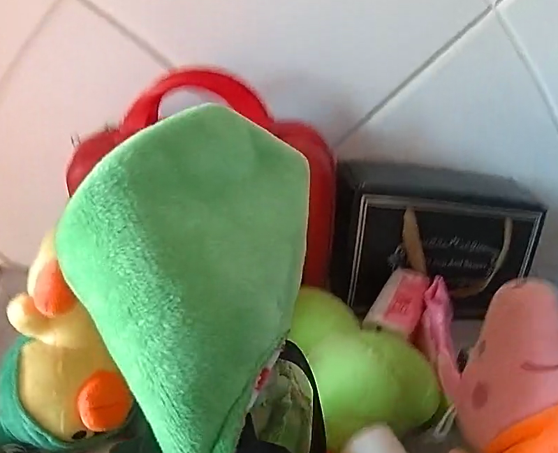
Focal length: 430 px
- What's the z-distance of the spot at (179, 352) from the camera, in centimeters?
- 8.5 centimeters.
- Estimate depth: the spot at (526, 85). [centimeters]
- 62.0 centimeters.
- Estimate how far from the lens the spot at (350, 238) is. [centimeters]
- 53.9 centimeters.
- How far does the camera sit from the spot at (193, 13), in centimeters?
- 54.0 centimeters.
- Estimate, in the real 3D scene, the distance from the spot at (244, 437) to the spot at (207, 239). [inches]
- 1.9 inches.
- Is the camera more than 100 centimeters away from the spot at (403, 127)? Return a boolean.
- False
